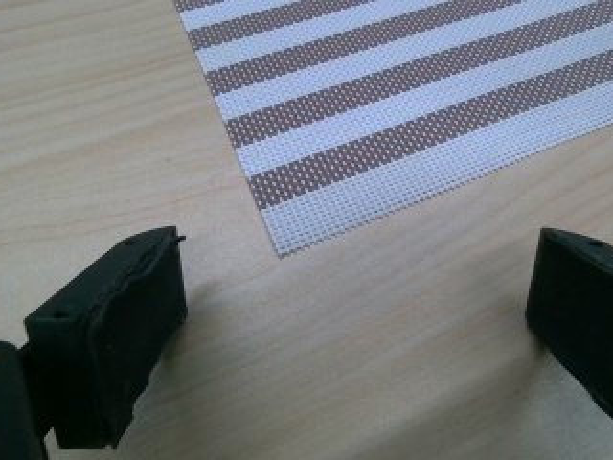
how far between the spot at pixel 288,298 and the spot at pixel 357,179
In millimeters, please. 40 millimeters.
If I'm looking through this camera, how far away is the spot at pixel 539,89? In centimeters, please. 13.3 centimeters.
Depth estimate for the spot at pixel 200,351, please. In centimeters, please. 9.9 centimeters.
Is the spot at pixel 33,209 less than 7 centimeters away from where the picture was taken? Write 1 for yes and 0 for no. 0
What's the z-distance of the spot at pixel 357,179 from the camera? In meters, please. 0.119 meters.
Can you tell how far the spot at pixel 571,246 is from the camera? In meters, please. 0.073 meters.
